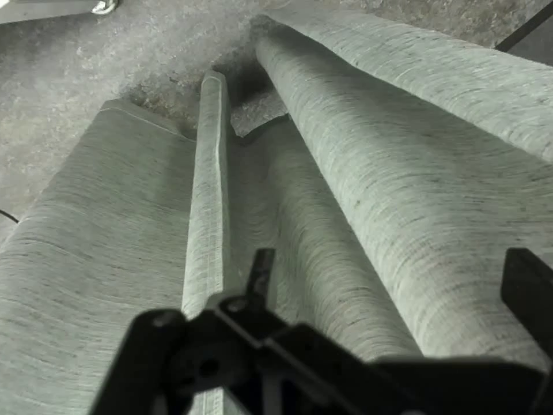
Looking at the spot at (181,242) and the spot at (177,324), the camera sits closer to the spot at (177,324).
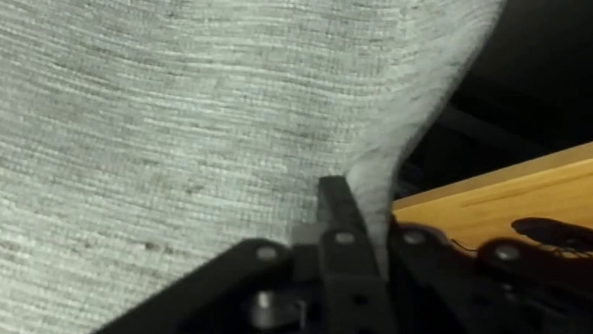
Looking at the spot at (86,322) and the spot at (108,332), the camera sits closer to the spot at (108,332).
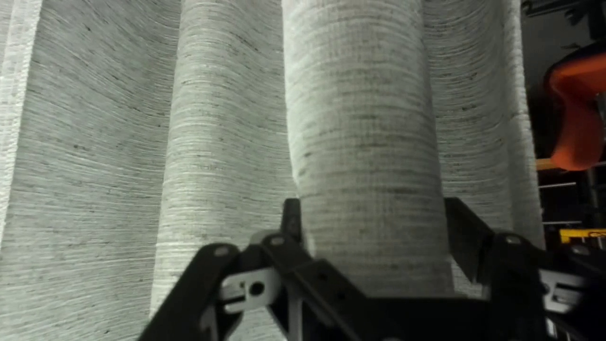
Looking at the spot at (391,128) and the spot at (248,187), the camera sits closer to the spot at (391,128).
